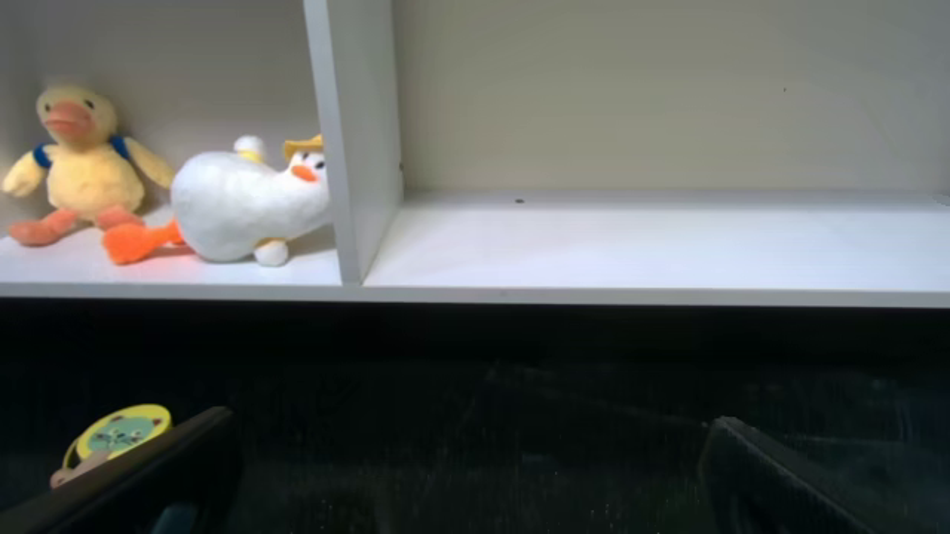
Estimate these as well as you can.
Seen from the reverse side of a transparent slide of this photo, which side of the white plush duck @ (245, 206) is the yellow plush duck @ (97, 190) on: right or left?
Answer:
right
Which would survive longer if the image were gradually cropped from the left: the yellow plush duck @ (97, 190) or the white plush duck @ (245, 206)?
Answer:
the white plush duck
